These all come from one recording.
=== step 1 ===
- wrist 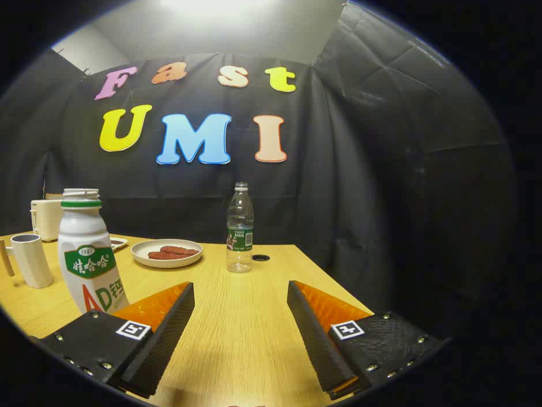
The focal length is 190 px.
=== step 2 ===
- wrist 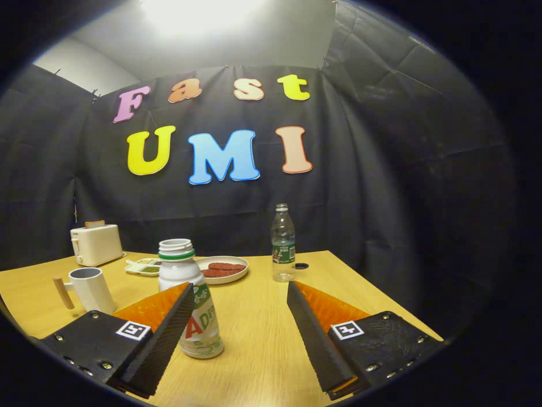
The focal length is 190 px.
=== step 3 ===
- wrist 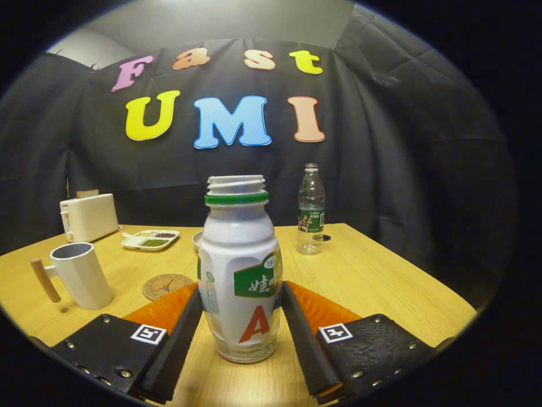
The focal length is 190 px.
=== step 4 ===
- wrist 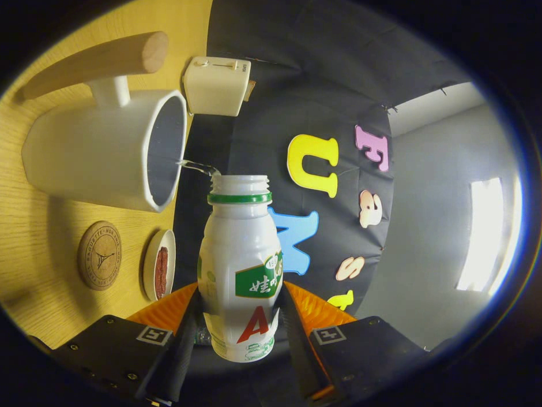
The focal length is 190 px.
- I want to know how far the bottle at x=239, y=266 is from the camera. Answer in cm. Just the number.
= 9.5
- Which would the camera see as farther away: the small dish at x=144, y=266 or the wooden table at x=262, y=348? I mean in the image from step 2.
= small dish
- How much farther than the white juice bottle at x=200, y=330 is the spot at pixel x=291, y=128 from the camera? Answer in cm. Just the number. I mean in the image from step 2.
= 85.6
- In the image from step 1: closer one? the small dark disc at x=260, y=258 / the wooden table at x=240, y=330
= wooden table
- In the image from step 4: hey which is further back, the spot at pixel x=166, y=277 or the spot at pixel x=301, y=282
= spot at pixel x=301, y=282
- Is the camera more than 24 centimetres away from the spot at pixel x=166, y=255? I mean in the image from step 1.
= yes
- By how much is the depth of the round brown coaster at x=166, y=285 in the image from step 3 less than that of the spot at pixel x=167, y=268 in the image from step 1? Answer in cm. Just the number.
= 12.0
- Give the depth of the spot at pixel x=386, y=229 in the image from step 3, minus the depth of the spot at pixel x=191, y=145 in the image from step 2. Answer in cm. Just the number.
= -16.5
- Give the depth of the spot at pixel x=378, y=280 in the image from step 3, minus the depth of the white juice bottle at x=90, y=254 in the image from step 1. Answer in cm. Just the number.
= 19.0
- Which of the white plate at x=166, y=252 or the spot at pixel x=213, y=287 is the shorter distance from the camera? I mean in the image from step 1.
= spot at pixel x=213, y=287
